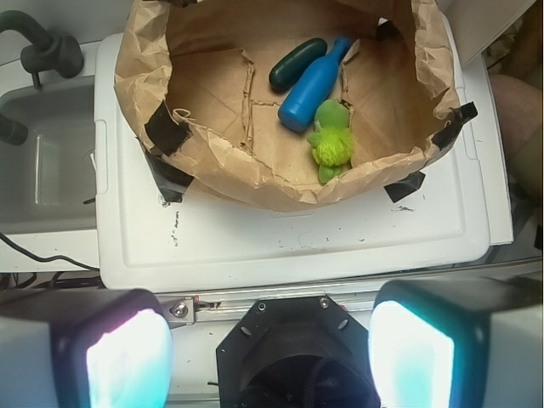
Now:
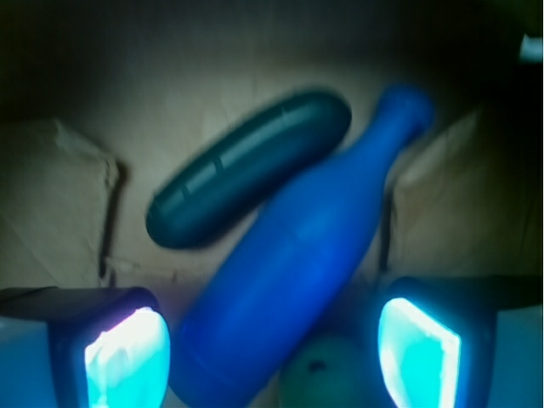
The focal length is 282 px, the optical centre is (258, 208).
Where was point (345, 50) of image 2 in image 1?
[323, 30]
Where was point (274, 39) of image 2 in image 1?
[302, 27]
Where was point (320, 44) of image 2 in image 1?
[316, 28]
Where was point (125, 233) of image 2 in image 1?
[255, 90]
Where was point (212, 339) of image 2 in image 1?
[296, 97]
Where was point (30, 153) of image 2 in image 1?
[219, 64]
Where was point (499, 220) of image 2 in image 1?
[379, 76]
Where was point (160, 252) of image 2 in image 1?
[268, 96]
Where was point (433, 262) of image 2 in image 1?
[359, 90]
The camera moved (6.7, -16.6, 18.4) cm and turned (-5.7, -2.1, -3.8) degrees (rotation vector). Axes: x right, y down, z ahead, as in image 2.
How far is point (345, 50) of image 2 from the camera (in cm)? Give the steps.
Same point in image 1: (323, 30)
Lens distortion: too large to triangulate
Estimated depth ≈ 9.1 cm
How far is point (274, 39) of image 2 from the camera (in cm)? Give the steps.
Same point in image 1: (302, 27)
Lens distortion: too large to triangulate
Estimated depth ≈ 9.1 cm
